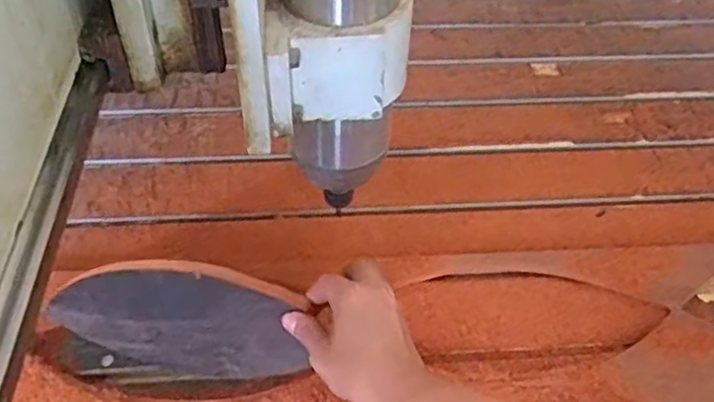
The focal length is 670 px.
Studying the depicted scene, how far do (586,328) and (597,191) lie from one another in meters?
0.211

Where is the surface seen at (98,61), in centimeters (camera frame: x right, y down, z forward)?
(-17.2, -9.3, 44.4)

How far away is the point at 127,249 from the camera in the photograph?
0.749 meters

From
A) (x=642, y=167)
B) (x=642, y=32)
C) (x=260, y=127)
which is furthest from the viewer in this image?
(x=642, y=32)

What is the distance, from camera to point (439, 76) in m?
1.014

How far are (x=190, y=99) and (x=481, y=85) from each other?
0.426 meters

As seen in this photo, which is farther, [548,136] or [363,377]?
[548,136]

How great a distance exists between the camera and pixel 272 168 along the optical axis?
84.2 cm

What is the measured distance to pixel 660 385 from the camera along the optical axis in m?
0.634

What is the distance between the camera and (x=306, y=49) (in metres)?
0.505

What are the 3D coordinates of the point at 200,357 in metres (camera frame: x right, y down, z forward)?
(-0.142, 0.141, 0.609)

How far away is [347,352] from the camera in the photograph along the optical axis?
470mm

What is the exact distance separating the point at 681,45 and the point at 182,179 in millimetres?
856

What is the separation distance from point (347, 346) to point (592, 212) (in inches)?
17.55

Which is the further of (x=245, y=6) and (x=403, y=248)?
(x=403, y=248)

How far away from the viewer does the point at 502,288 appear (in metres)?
0.723

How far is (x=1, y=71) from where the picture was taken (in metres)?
0.326

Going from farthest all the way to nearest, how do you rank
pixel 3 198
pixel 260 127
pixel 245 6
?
pixel 260 127 → pixel 245 6 → pixel 3 198

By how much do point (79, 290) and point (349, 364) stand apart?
0.942 feet

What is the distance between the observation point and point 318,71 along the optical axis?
519mm

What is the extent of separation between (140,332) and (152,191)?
24.0 cm

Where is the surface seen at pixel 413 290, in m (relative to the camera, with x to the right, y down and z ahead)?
(0.060, 0.095, 0.715)
